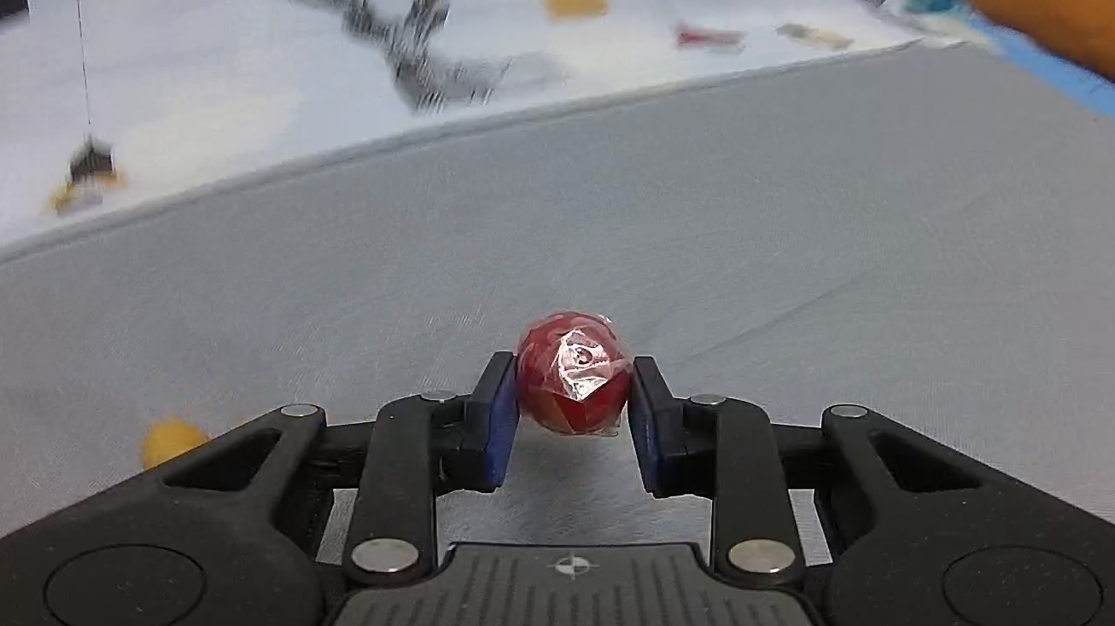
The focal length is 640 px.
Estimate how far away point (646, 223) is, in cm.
29.7
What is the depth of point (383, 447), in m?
0.08
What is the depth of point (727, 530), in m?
0.06
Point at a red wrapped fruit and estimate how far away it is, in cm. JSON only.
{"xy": [575, 373], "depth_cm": 12.6}
